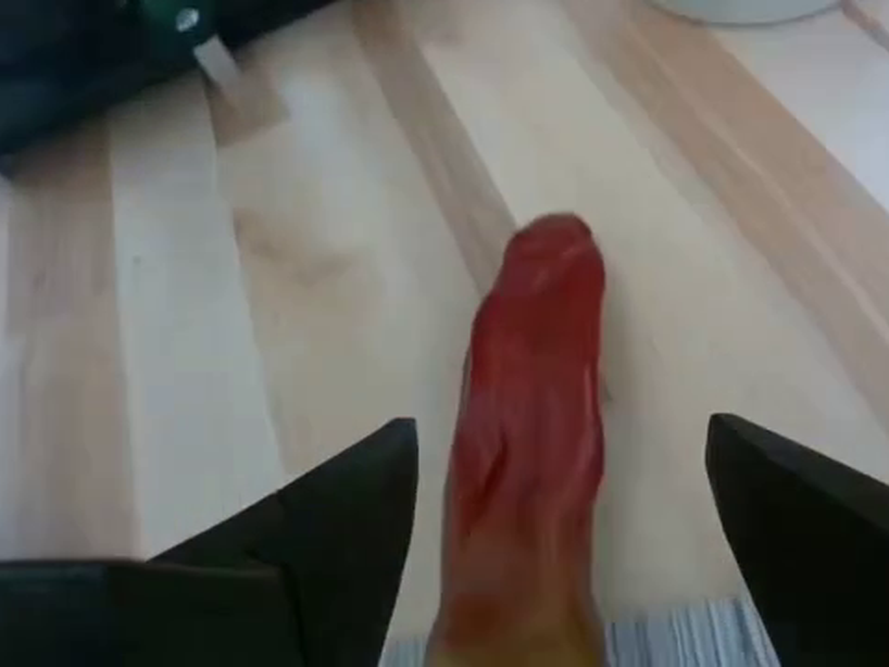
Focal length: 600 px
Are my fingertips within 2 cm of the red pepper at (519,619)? No
